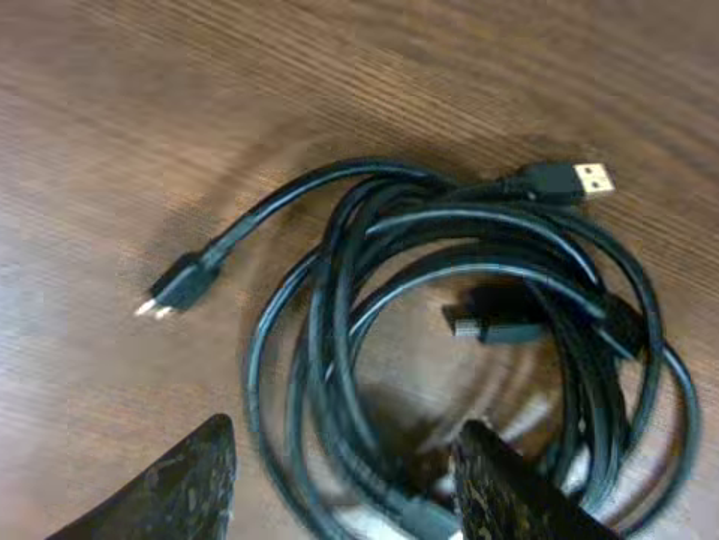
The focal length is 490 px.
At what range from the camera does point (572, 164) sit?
0.559ft

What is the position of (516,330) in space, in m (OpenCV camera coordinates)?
(0.053, 0.021, 0.166)

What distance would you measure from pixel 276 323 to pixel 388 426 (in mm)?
59

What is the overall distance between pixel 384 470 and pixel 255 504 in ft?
0.187

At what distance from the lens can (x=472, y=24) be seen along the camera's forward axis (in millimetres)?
170

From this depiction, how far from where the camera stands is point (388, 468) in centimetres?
16.1

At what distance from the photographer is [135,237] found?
0.165m

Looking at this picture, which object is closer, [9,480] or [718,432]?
[9,480]

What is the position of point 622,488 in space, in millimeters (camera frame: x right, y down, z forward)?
(109, 91, 201)

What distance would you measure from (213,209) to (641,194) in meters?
0.160

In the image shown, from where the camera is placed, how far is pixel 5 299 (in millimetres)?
163

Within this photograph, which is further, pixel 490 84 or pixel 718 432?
pixel 718 432

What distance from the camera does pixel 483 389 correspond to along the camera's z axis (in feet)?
0.616

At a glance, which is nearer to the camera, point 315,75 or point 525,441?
point 315,75

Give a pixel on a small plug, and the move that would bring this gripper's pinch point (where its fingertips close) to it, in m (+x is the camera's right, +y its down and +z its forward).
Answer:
[176,285], offset (-0.058, -0.029, 0.062)

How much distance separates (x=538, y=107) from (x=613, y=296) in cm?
7.2

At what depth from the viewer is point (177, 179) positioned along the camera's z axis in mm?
165

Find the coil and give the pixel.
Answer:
(477, 345)

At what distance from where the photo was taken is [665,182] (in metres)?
0.186

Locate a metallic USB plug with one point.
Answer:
(586, 177)
